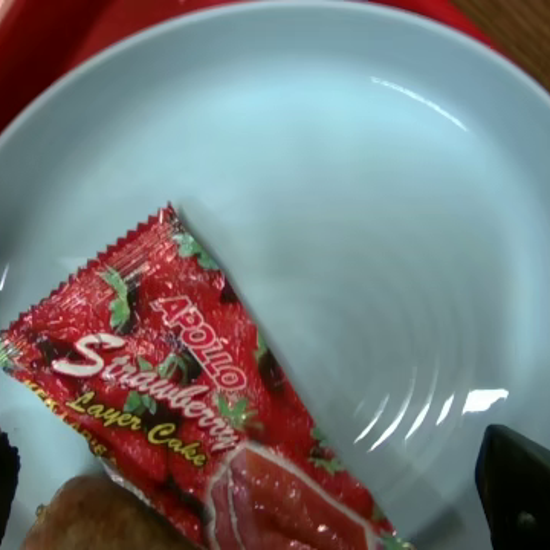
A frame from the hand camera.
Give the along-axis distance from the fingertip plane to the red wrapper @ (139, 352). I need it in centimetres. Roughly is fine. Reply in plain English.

Roughly 3 cm.

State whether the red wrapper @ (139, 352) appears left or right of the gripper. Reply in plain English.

Hmm, left.

